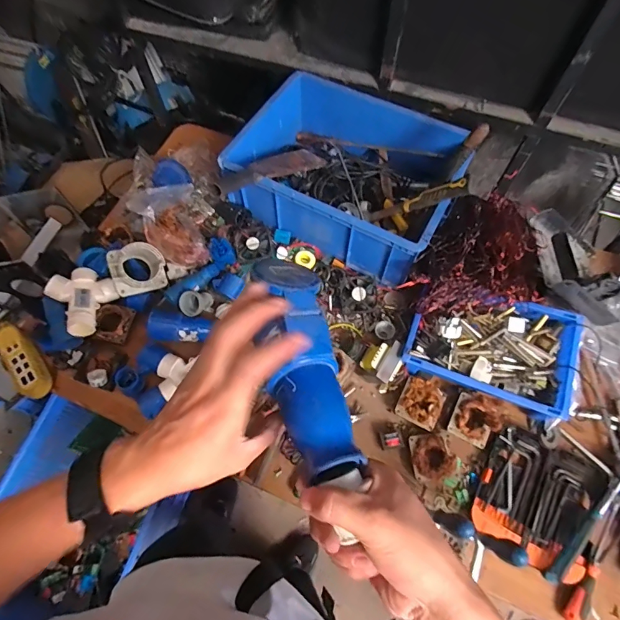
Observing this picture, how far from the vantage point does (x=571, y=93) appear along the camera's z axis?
0.829m

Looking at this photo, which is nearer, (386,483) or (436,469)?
(386,483)

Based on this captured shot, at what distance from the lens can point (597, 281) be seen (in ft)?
2.653

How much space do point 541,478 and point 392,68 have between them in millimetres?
926

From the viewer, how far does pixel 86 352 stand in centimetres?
84.9

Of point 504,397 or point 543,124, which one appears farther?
point 543,124

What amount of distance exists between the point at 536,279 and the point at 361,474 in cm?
68.1

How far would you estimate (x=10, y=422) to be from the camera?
59.21 inches

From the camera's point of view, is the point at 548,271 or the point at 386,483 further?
the point at 548,271

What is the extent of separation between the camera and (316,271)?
0.932 meters

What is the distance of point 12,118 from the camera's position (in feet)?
4.942

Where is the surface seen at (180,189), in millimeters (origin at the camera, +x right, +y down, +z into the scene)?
(-278, -260, 857)

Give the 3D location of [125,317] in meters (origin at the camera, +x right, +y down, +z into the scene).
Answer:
(-0.397, 0.015, 0.856)

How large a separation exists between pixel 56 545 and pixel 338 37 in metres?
1.119

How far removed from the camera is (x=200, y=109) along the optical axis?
1840 mm

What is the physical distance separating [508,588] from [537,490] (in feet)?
0.590

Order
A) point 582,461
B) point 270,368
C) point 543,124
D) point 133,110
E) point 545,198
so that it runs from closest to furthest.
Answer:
point 270,368 < point 582,461 < point 543,124 < point 545,198 < point 133,110

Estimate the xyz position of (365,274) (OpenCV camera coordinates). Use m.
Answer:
(0.125, -0.080, 0.893)

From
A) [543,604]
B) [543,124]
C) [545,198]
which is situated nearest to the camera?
[543,604]

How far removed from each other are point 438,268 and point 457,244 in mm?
57

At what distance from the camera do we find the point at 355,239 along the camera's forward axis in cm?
85.9

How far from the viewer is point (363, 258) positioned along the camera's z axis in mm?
884

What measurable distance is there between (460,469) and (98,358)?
78.7 centimetres
